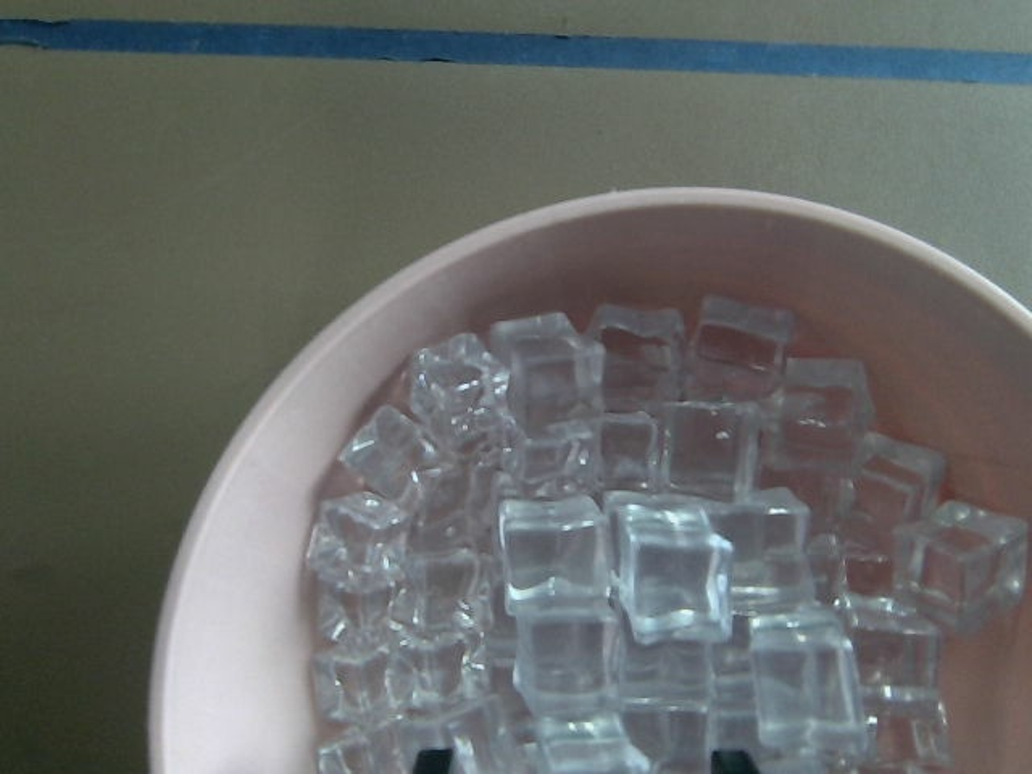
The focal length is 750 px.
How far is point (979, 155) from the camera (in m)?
0.24
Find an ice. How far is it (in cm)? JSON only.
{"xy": [711, 439], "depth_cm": 18.6}
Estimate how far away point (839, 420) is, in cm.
18.8
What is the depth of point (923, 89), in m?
0.24
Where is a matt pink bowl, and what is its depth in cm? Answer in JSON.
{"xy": [940, 337], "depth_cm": 15.8}
